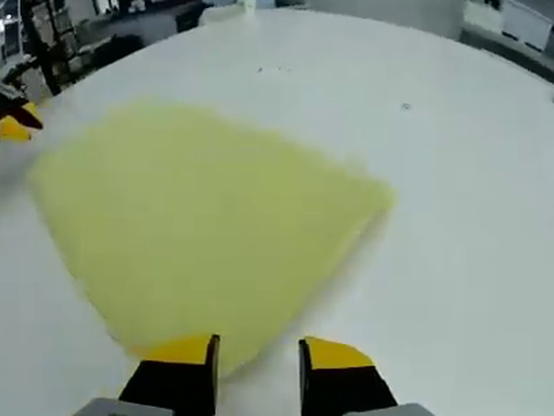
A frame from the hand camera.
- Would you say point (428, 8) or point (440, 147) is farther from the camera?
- point (428, 8)
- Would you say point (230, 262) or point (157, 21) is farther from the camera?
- point (157, 21)
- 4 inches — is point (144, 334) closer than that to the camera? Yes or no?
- no
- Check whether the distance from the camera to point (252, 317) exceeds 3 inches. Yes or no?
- yes
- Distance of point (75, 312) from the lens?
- 6.2 inches
